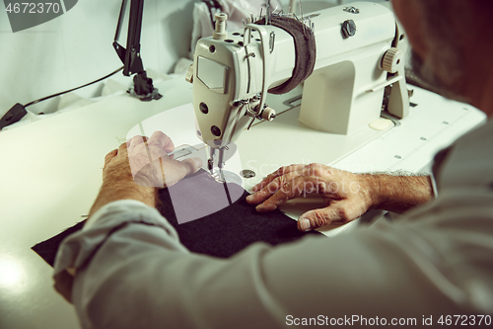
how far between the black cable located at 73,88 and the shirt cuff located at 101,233 837 mm
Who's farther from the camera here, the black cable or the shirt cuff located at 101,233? the black cable
